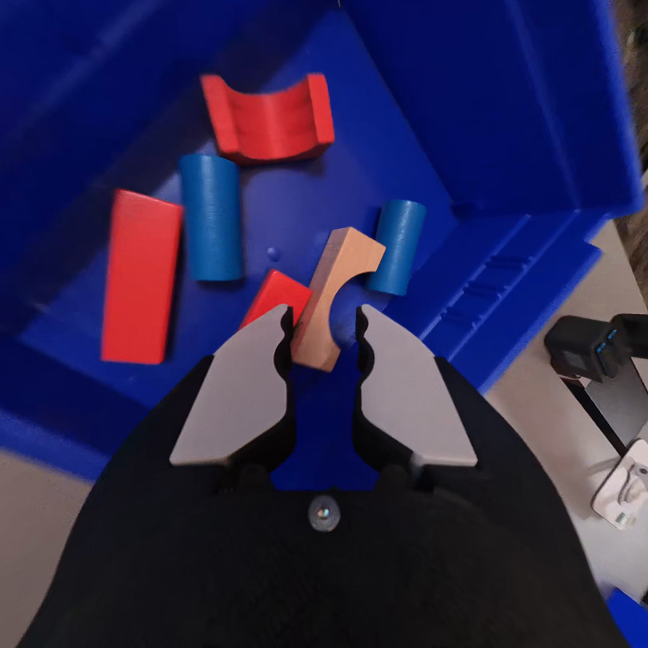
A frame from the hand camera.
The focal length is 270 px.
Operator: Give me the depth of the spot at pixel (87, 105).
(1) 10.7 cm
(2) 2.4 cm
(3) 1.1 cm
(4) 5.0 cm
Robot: 1
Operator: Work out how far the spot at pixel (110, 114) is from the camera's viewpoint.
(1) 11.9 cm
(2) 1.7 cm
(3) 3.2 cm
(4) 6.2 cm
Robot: 1
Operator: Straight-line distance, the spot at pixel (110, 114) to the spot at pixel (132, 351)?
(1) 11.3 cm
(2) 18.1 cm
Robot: 1
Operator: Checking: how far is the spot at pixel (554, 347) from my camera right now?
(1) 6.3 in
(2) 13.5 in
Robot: 2
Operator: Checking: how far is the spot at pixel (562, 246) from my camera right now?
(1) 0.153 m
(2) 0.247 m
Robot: 1
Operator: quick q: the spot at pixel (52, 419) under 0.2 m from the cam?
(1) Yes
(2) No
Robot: 1
